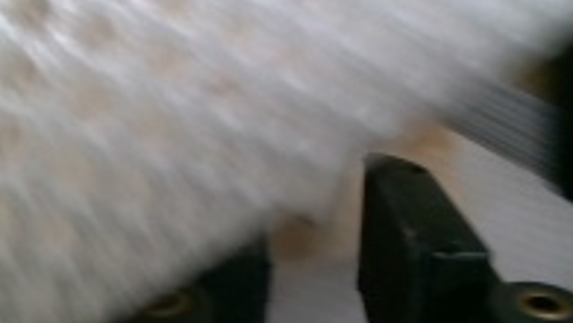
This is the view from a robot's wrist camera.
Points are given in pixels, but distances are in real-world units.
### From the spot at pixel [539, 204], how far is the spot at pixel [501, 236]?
That's roughly 0.016 m.

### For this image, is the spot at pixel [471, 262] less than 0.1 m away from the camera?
yes

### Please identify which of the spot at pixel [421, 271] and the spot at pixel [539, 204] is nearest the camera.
It's the spot at pixel [421, 271].

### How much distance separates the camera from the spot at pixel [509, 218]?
Roughly 0.163 m.

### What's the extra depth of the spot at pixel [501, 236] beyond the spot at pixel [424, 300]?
The spot at pixel [501, 236] sits 0.086 m further back.

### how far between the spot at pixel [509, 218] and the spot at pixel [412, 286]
Estimated: 0.098 m.

